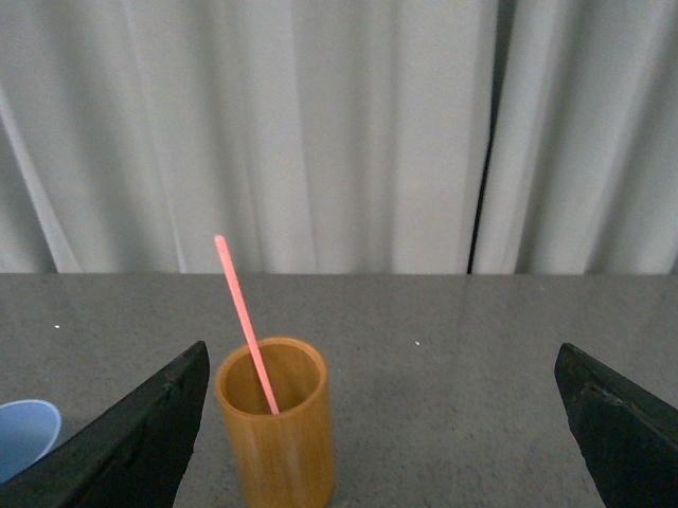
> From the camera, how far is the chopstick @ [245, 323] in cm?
30.8 centimetres.
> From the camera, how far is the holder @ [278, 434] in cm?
26.1 centimetres.
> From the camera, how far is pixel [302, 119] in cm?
52.1 centimetres.
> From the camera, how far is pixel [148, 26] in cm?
48.2 centimetres.
